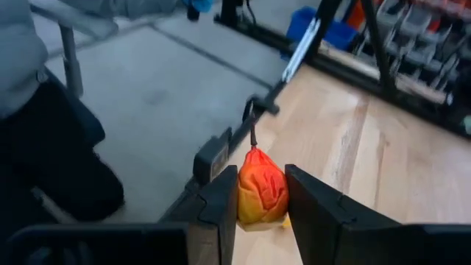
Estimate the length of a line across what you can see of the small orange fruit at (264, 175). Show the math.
Actual size ≈ 1.9 cm
Edge pixels: (238, 175), (284, 175)
Apparent size = 284 - 238 = 46 px
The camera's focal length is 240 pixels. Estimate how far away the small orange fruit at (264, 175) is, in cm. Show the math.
Distance = focal length * actual size / apparent size = 240 * 1.9 / 46 = 9.9 cm
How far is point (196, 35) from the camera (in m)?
2.31
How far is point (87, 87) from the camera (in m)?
1.51
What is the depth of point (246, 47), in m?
2.36
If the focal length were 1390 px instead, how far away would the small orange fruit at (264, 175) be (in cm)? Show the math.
Distance = focal length * actual size / apparent size = 1390 * 1.9 / 46 = 57.4 cm
